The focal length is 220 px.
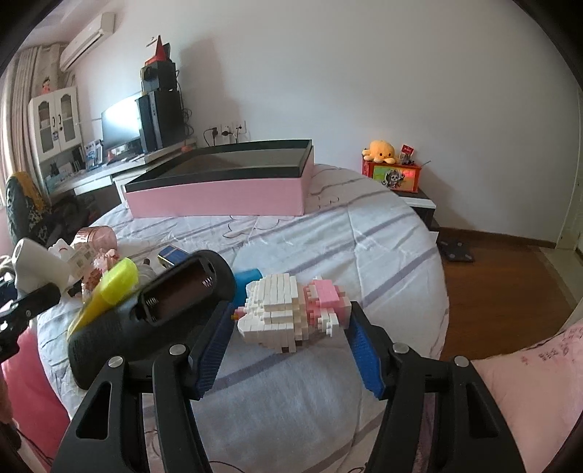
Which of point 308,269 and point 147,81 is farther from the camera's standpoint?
point 147,81

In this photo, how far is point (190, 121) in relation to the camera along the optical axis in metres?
1.20

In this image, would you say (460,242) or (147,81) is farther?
(460,242)

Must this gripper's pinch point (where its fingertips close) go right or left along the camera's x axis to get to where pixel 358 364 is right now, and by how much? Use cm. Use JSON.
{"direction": "right", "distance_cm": 2.9}

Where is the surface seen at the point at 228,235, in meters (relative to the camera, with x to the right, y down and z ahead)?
(-0.060, -0.014, 0.226)

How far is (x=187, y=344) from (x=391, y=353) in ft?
0.25

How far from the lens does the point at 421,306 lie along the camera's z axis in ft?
0.44

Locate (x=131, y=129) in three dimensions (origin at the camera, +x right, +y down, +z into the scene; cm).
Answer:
(-107.2, -82.7, 110.8)

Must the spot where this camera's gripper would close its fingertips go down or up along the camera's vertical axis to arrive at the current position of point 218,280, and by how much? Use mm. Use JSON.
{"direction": "up", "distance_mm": 19}

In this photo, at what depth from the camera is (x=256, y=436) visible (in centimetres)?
7.7

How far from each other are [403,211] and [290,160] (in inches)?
10.26

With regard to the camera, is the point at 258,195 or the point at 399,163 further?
the point at 399,163

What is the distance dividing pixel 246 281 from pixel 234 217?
0.14 meters

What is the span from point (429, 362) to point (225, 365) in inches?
3.96

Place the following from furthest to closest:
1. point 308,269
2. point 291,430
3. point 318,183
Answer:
point 318,183
point 308,269
point 291,430

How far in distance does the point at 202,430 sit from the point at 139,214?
0.32m

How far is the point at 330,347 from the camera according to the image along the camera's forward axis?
11.6cm

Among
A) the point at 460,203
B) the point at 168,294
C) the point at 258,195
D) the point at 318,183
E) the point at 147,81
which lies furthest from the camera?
the point at 460,203

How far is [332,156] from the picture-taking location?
124.5 cm

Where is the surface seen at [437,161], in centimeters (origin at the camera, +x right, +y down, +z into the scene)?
(96.1, -56.3, 111.8)

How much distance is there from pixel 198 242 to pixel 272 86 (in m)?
1.24

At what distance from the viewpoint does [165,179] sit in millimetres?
255

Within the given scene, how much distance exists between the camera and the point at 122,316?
0.10m

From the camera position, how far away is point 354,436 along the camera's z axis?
75mm

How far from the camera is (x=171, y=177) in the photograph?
0.25 meters

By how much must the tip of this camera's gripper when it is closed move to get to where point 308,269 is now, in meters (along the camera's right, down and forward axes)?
(0.015, -0.021, 0.045)

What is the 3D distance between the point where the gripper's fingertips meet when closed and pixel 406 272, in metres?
0.10
